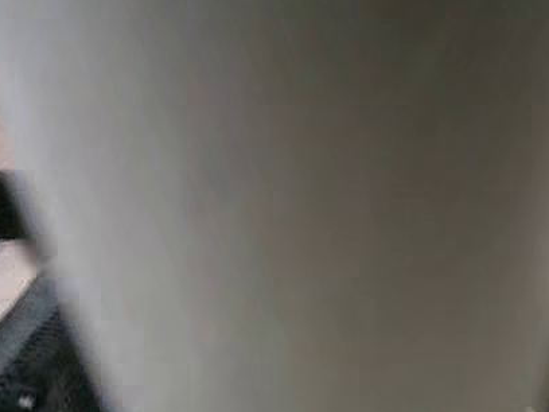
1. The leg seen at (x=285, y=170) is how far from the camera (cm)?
Maybe 4.5 cm.
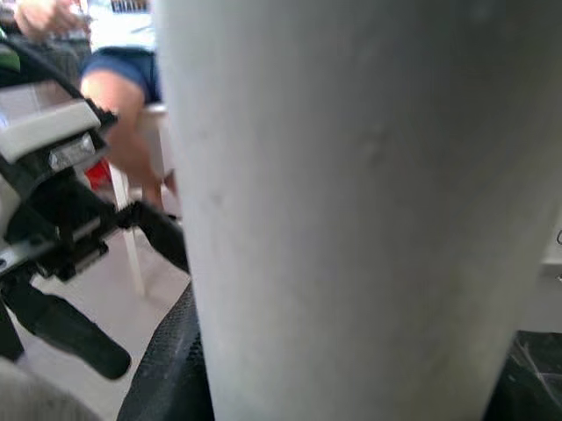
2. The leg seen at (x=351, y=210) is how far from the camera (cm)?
Maybe 4.6 cm.
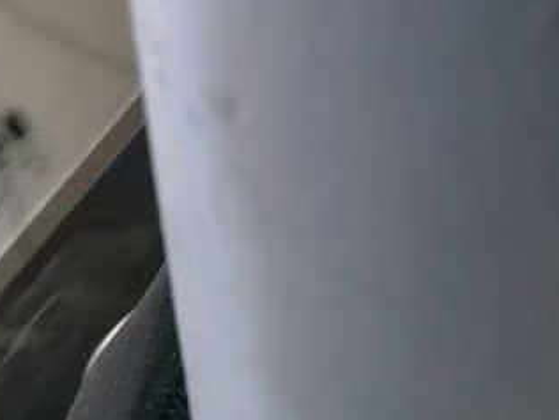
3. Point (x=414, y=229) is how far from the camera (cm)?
Maybe 4.8 cm.
